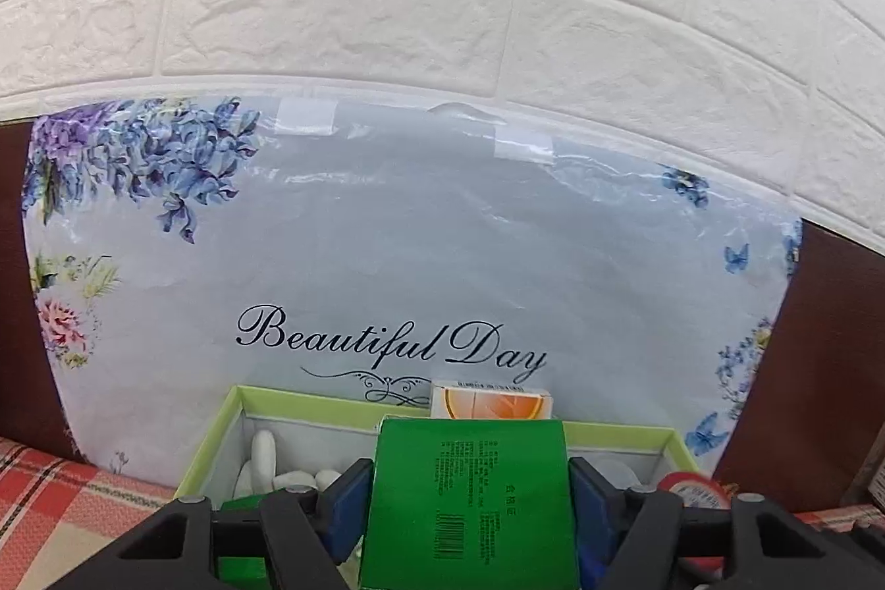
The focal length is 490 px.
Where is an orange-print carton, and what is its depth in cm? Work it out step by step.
Pixel: (454, 400)
Endpoints: (431, 399), (551, 404)
Size in the image = √((551 - 431)² + (404 - 399)²) = 120 px
True size ≈ 6.5 cm
Distance = focal length × true size / size in the image = 490 × 6.5 / 120 = 26.5 cm
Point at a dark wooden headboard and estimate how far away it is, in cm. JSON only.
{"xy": [849, 328], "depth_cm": 28.5}
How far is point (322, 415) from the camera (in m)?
0.273
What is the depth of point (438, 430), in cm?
14.5
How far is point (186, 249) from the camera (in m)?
0.223
